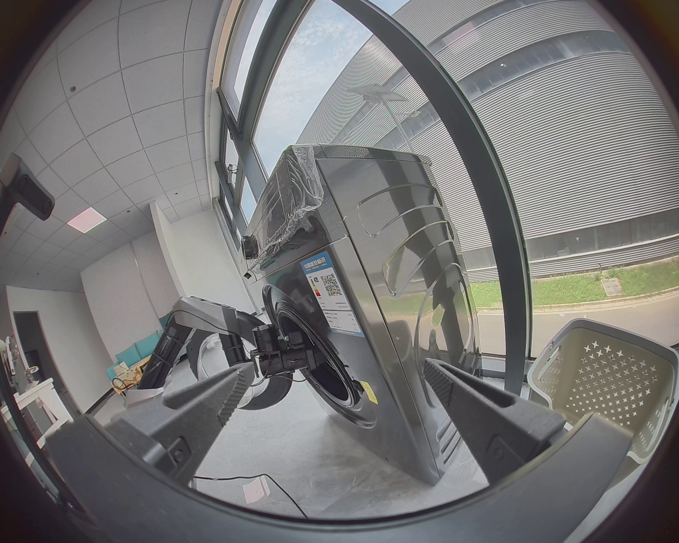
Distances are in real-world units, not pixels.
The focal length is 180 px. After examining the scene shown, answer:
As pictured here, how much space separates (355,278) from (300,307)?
163 millimetres

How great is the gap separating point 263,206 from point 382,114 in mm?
650

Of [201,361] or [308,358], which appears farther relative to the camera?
[201,361]

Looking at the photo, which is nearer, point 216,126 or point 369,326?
point 369,326

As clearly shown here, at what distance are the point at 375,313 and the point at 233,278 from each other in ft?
15.42

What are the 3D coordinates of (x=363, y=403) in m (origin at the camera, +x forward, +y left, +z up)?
(0.339, -0.053, -0.283)

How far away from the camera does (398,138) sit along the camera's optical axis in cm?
57.7

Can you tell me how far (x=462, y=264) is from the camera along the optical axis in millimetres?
421

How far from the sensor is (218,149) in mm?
2354

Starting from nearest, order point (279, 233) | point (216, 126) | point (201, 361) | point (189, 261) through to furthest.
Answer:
point (279, 233) → point (201, 361) → point (216, 126) → point (189, 261)

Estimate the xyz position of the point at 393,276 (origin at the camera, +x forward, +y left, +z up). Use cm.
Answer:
(24.1, -7.3, -0.8)

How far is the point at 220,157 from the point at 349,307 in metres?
3.72

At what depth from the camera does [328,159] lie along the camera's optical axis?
0.20 meters

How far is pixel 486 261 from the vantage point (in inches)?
20.20

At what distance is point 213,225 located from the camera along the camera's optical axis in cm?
394.6

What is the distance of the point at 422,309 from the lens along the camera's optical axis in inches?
10.75

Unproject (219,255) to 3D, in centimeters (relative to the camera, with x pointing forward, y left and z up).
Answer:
(397.5, 288.0, 36.7)

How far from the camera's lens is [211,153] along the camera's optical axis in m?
2.33

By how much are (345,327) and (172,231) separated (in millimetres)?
5101

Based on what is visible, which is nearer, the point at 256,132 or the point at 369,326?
the point at 369,326

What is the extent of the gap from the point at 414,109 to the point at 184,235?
4.96 metres

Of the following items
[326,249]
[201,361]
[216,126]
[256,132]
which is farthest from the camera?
[216,126]

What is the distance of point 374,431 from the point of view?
350 millimetres
